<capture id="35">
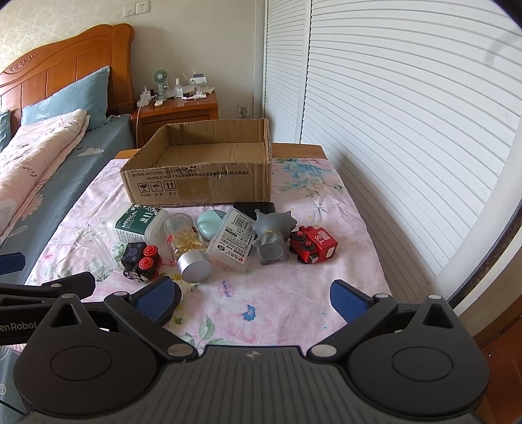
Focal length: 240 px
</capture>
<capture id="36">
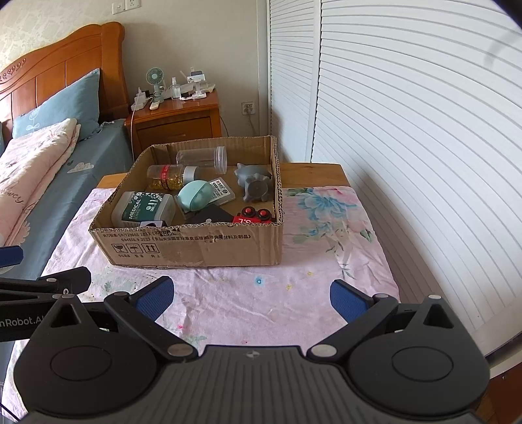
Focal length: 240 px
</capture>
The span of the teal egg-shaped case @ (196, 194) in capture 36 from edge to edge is 57 millimeters.
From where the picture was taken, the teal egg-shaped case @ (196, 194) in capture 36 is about 346 millimeters away.
